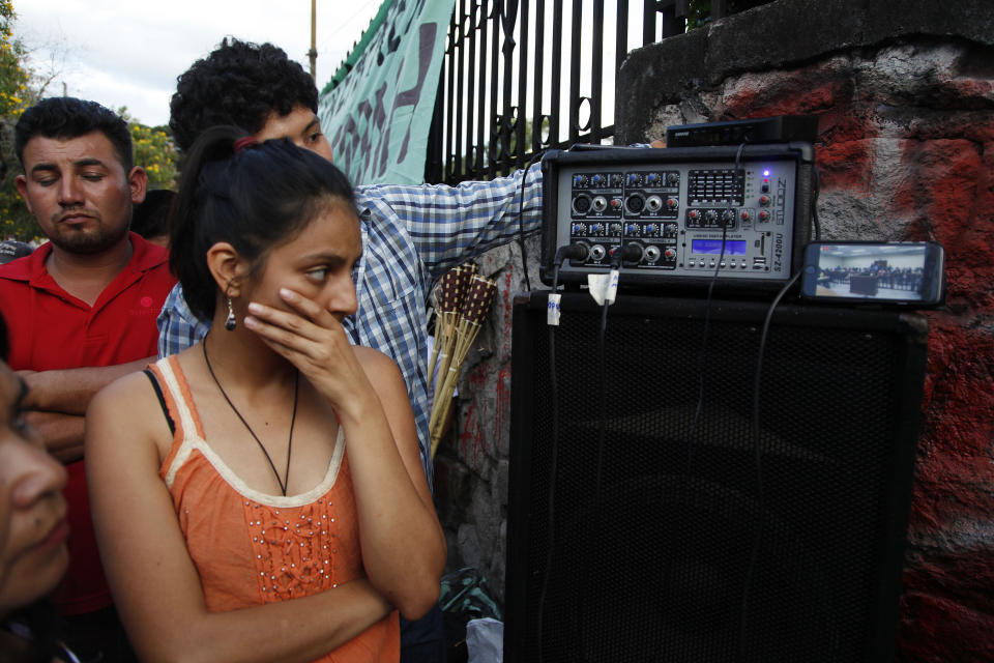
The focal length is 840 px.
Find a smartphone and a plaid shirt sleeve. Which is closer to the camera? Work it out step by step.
Smartphone: pixel (875, 272), depth ≈ 107.1 cm
Plaid shirt sleeve: pixel (465, 215), depth ≈ 165.8 cm
Comparison: 107.1 < 165.8
Answer: smartphone
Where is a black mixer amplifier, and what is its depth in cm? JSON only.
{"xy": [679, 214], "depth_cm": 120.0}
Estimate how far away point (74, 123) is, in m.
1.884
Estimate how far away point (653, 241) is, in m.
1.221
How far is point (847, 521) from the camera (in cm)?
108.1
